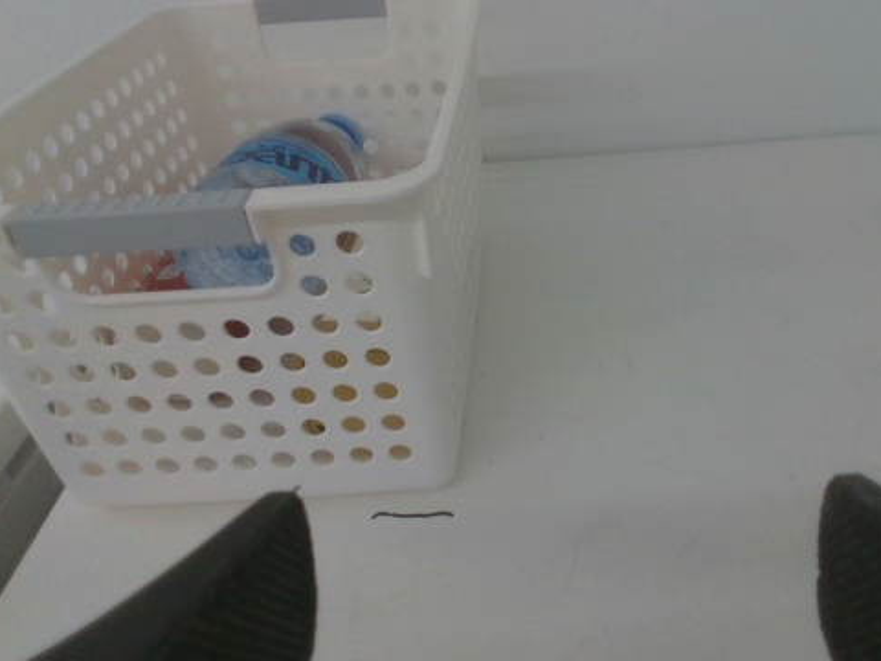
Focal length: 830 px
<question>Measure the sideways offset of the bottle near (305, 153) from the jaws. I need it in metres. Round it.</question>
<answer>left: 0.11</answer>
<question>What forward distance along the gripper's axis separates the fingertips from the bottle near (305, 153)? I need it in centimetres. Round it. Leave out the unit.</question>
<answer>27</answer>
